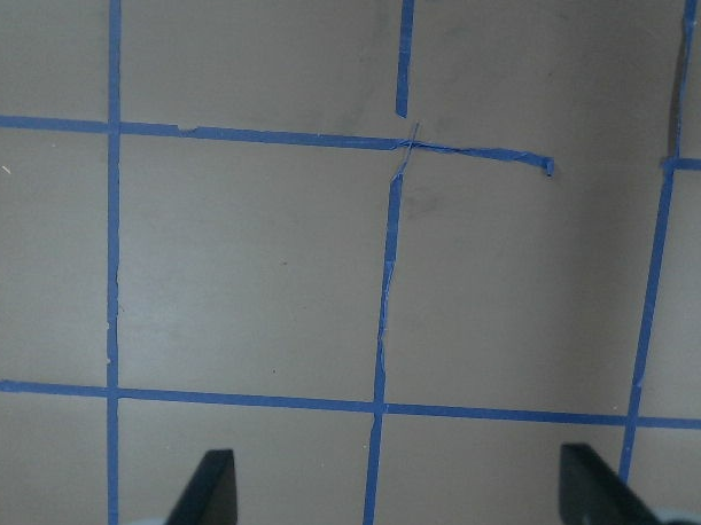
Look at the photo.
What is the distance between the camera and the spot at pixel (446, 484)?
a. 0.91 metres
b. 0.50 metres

b. 0.50 metres

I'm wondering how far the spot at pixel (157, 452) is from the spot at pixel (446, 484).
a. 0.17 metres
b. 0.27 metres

b. 0.27 metres

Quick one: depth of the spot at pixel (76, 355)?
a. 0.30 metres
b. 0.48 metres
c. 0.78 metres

b. 0.48 metres

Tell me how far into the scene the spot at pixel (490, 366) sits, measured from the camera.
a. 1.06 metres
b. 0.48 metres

b. 0.48 metres

